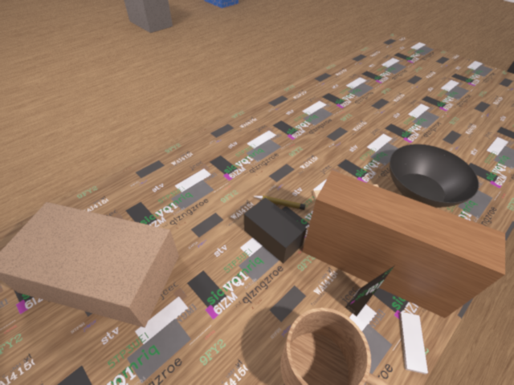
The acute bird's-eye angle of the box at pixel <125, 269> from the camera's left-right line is 14°.
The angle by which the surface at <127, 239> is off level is 0°.
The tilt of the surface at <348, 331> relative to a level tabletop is 90°.
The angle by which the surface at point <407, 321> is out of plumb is 90°.
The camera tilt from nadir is 42°.
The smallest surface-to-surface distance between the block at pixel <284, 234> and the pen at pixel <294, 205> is 1.0 in.
